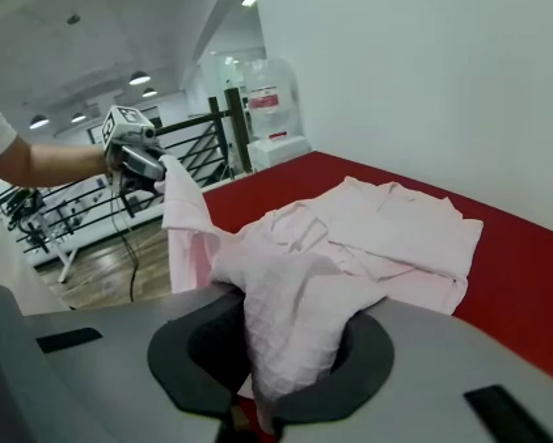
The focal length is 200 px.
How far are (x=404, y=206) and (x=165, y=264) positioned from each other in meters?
1.791

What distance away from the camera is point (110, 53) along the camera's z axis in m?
2.730

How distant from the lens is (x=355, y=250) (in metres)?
0.448

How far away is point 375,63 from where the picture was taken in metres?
0.526

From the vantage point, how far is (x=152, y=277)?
5.021 ft

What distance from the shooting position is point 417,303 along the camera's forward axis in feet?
1.034

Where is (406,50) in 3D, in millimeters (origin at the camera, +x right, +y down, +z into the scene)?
(428, -522, 410)

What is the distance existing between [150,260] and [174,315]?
2018mm

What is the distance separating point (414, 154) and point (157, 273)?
191.4 cm

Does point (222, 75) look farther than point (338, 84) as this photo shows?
Yes

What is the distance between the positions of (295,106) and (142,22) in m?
4.664

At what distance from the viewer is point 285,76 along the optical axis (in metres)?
0.856

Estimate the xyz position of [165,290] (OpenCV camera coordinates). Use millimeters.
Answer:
(-832, 552, 1412)

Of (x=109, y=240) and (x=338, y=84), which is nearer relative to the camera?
(x=338, y=84)

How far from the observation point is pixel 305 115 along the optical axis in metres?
1.001

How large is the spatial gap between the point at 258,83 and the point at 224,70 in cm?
361.2

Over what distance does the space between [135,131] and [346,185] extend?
64.9 centimetres

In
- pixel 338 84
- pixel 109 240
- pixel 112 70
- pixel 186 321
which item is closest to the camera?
pixel 186 321

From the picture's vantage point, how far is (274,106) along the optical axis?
0.901 meters

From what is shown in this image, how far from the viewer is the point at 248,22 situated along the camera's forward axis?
2758 mm

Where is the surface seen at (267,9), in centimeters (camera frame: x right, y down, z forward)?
(-5.4, -124.3, 76.1)

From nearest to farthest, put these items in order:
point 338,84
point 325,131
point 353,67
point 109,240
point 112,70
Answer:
point 353,67 < point 338,84 < point 325,131 < point 109,240 < point 112,70

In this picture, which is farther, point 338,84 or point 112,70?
point 112,70
